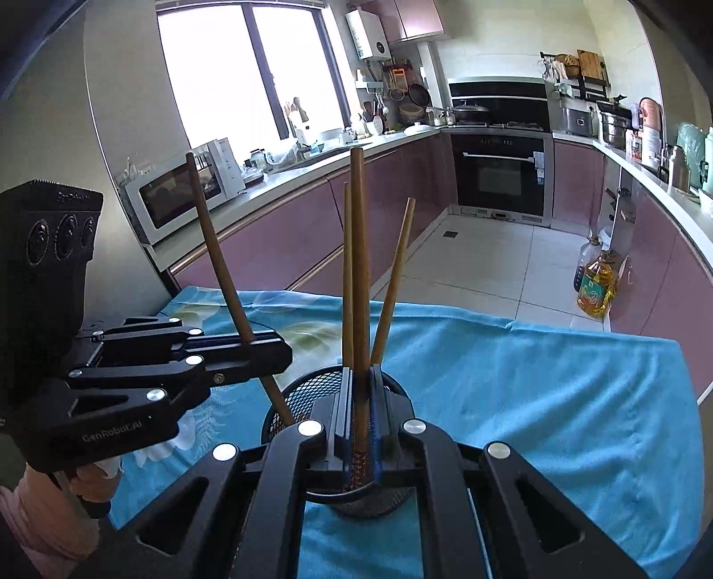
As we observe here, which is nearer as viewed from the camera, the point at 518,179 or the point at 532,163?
the point at 532,163

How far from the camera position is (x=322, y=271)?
109.6 centimetres

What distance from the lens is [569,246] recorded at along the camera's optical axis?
4.863ft

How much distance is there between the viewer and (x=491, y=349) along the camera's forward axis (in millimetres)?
252

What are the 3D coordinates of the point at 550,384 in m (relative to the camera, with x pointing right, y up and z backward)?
(0.179, -0.070, -0.202)

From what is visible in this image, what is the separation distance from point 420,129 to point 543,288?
4.453 ft

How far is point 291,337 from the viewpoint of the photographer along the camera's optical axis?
33.7 cm

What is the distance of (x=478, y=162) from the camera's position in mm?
1740

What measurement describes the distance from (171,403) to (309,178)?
1021 millimetres

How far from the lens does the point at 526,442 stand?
0.558ft

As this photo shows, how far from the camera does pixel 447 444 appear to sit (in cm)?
6.8

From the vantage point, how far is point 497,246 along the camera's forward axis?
5.478ft

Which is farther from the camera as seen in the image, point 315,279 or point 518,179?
point 518,179

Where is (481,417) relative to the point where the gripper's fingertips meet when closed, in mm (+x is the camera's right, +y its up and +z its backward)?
(104, -56, -74)

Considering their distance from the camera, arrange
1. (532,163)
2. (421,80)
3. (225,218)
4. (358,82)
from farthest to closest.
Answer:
(421,80)
(358,82)
(532,163)
(225,218)

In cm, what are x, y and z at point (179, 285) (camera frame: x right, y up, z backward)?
(-49.6, 6.3, -64.0)

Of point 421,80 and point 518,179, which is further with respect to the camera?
point 421,80

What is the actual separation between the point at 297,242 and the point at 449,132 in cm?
163.0

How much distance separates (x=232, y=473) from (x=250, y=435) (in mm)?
214

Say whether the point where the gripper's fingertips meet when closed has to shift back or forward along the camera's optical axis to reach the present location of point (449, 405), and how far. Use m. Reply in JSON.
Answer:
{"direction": "forward", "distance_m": 0.093}

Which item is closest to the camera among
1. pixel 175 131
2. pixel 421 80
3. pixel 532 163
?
pixel 175 131

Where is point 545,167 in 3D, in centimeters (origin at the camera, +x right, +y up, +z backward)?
(133.3, 100.5, -141.4)

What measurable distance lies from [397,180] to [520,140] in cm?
102.8

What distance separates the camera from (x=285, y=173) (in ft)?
3.567

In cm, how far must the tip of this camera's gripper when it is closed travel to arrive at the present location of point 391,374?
14.0

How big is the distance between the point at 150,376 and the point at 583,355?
0.330 meters

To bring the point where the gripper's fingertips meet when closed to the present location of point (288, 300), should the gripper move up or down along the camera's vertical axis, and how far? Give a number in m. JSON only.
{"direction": "up", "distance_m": 0.047}
